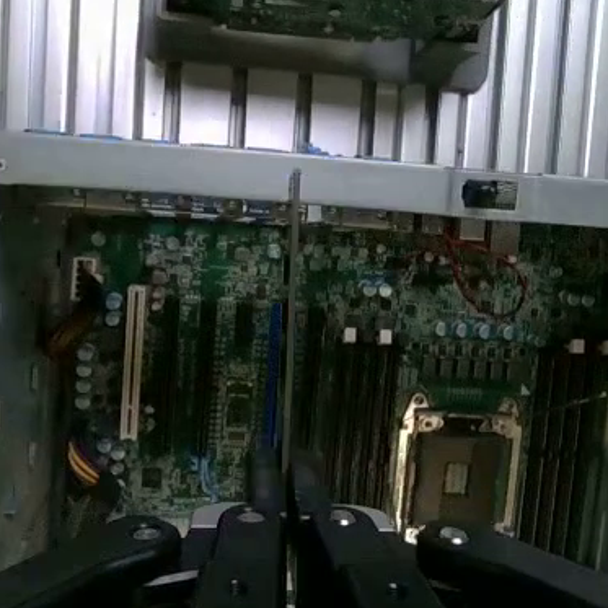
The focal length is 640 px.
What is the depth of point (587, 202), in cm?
22.6
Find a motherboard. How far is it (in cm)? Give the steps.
Pixel: (431, 317)
Endpoints: (72, 371), (535, 371)
Apparent span = 535 - 72 = 463 px
Real span ≈ 27.5 cm
Distance = focal length * real span / apparent span = 640 * 27.5 / 463 = 38.0 cm
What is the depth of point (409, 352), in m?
0.380
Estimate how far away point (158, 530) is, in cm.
10.3
